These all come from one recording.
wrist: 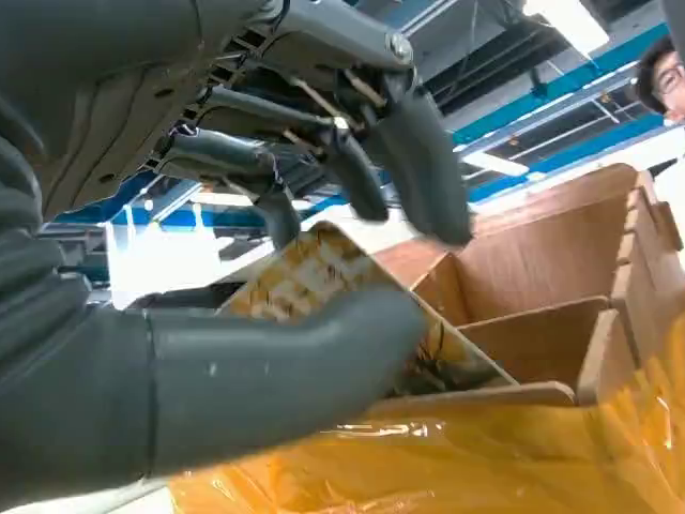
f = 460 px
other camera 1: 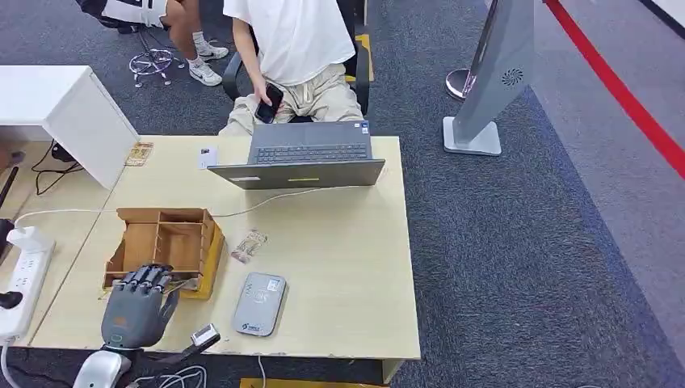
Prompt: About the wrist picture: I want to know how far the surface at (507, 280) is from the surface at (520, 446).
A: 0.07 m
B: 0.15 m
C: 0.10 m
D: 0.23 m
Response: B

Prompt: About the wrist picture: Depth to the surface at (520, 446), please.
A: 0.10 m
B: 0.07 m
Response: A

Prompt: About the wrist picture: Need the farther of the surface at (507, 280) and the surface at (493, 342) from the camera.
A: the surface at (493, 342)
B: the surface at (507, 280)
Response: B

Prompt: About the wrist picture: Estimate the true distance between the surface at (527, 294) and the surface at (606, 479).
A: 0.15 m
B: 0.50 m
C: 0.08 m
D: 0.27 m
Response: A

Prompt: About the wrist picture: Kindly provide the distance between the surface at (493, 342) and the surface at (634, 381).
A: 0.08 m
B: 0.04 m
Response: B

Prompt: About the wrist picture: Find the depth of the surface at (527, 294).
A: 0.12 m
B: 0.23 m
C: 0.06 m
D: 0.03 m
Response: B

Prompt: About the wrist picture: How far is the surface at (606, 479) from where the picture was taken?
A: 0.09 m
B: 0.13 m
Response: A

